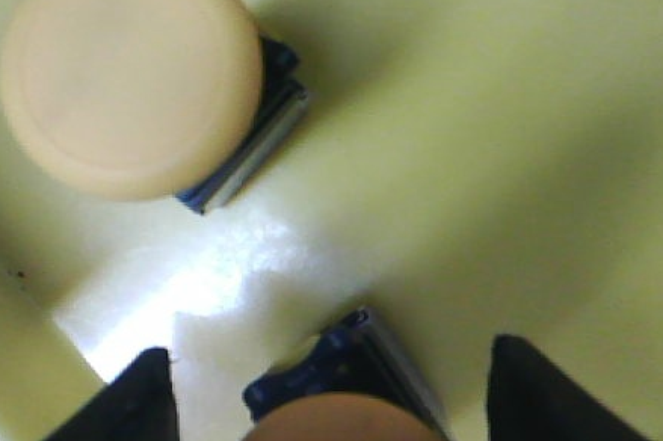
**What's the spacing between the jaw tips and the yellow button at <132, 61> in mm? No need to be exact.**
61

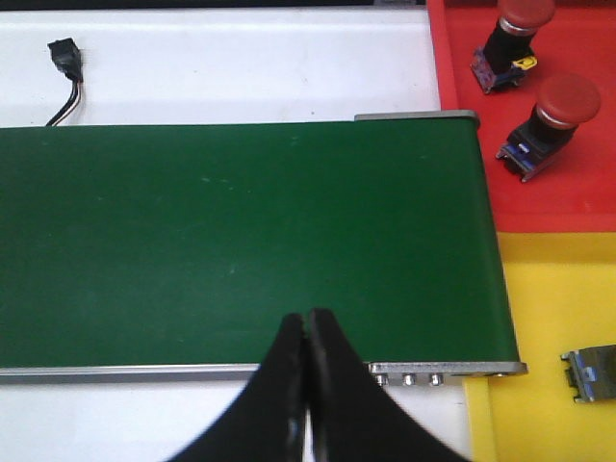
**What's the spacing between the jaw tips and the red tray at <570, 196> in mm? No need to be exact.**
310

